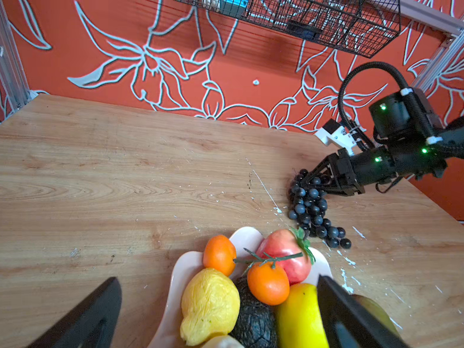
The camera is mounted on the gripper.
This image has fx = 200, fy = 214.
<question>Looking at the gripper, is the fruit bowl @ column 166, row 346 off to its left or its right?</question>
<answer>Left.</answer>
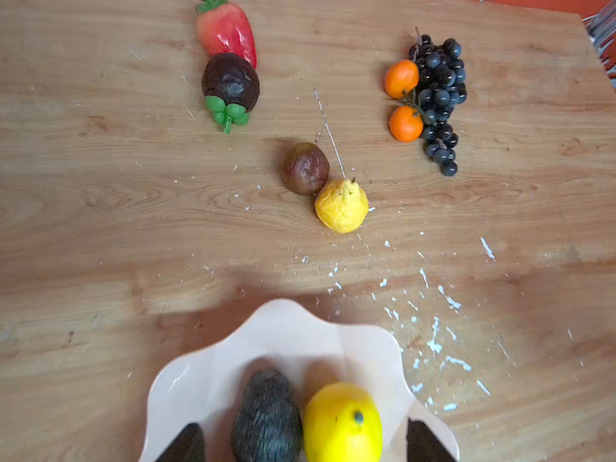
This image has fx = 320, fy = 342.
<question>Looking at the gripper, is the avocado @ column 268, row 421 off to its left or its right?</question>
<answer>Left.</answer>
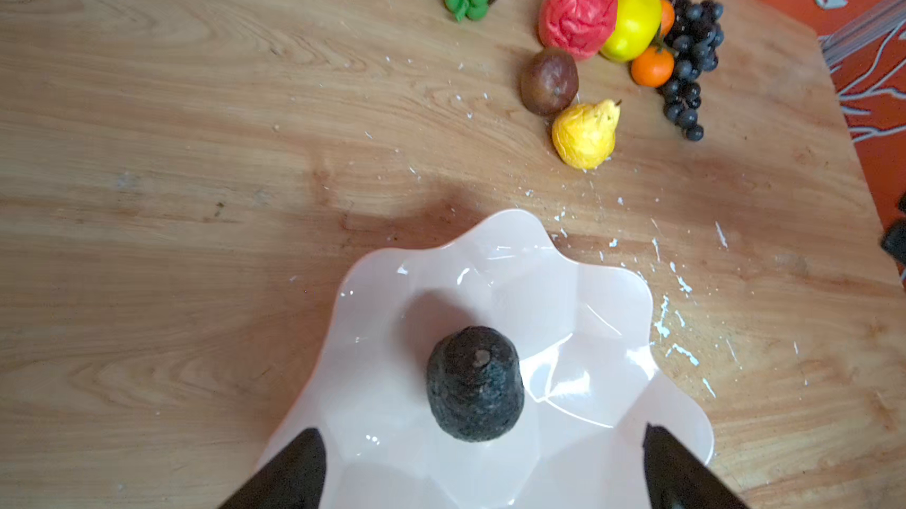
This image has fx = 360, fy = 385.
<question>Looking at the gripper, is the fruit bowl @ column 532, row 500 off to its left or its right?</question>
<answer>Right.</answer>
